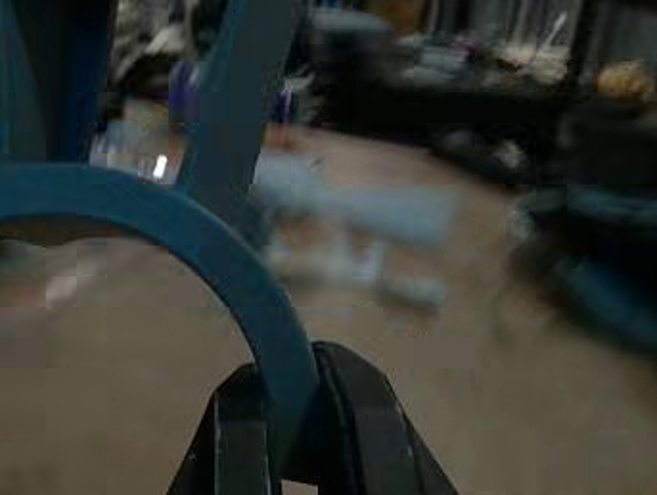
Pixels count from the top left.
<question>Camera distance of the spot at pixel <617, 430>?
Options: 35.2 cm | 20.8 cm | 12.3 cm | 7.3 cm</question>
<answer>35.2 cm</answer>
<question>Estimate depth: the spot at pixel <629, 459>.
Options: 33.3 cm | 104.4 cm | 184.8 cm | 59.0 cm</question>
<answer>33.3 cm</answer>
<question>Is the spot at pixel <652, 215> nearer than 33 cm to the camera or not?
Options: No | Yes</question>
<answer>No</answer>
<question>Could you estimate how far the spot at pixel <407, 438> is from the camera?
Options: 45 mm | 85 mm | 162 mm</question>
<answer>85 mm</answer>
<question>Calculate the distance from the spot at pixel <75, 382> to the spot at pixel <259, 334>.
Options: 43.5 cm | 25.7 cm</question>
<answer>25.7 cm</answer>
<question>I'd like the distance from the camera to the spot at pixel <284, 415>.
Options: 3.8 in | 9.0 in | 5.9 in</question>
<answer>3.8 in</answer>
